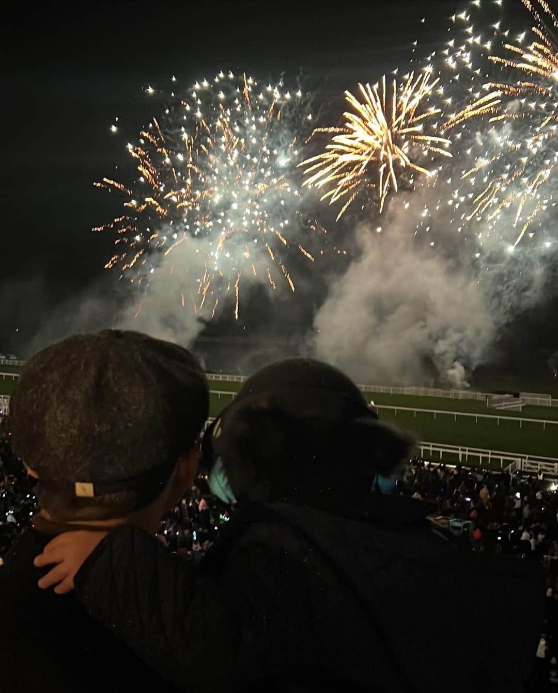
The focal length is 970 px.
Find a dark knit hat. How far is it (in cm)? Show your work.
Position in the image: (301, 431)
Edges: (204, 441), (412, 437)
Span in the image = sqrt((412 - 204)**2 + (441 - 437)**2) = 208 px
Physical span ~ 24.0 cm
Distance from the camera = focal length * physical span / span in the image = 970 * 24.0 / 208 = 111.9 cm
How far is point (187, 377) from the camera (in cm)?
105.9
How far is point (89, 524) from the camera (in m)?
1.023
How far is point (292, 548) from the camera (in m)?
0.986
